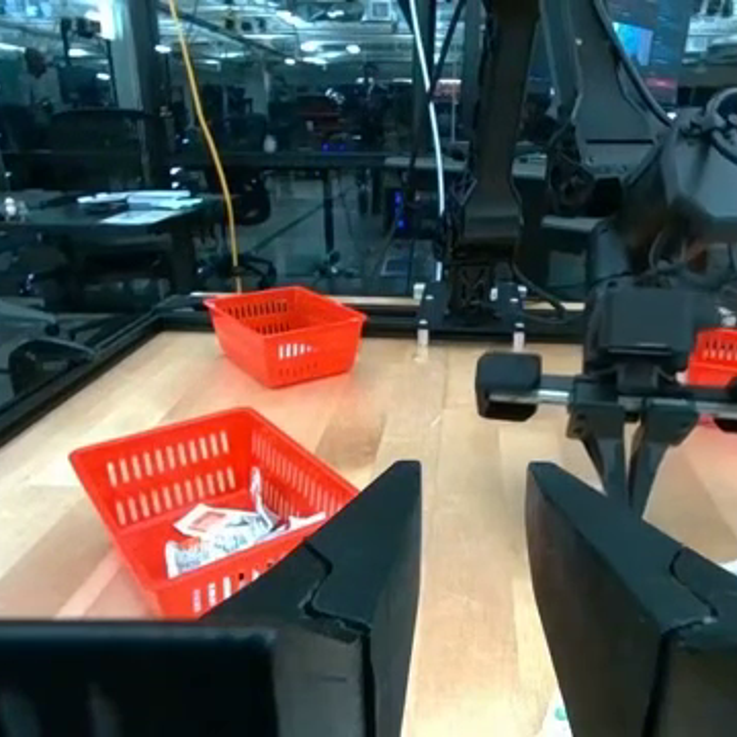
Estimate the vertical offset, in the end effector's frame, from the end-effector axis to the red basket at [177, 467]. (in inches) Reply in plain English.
The up/down offset of the red basket at [177, 467] from the tool axis, in the end effector's frame, is 5.6 inches down.
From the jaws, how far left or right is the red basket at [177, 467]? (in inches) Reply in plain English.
The side offset from the fingertips to the red basket at [177, 467] works out to 6.5 inches left.
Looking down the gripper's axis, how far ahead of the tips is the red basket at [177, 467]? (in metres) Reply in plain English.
Depth-wise, along the approach, the red basket at [177, 467] lies in front of the fingers by 0.278 metres.
